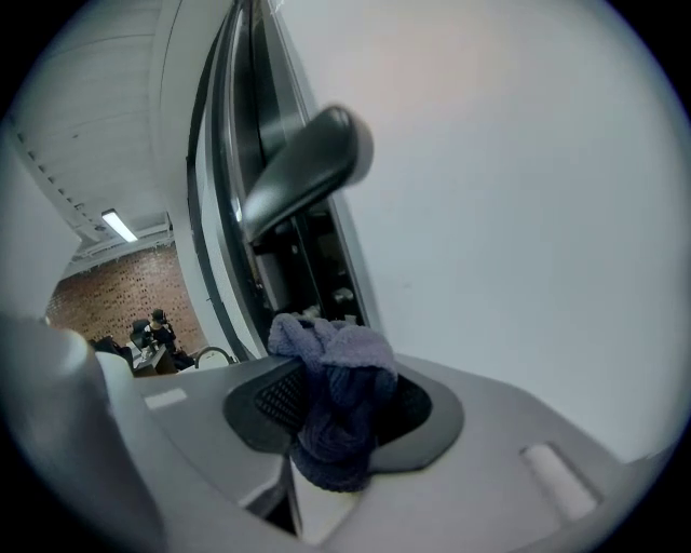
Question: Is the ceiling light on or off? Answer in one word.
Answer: On

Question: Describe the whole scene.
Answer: A gripper holds a bunched-up dark cloth close to a large pale panel with a dark handle. Behind it on the left is a room with a brick wall, a lit ceiling light and a person near a desk.

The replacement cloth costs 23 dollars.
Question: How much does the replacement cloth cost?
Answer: The replacement cloth costs 23 dollars.

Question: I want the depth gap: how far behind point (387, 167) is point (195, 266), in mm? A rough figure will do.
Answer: Around 1656 millimeters

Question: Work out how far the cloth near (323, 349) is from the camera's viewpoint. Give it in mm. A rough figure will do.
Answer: Around 87 millimeters

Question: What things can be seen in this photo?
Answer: A dark bluish-purple cloth, a gripper, a dark handle, a large pale panel, a brick wall, a ceiling light and a person in the background.

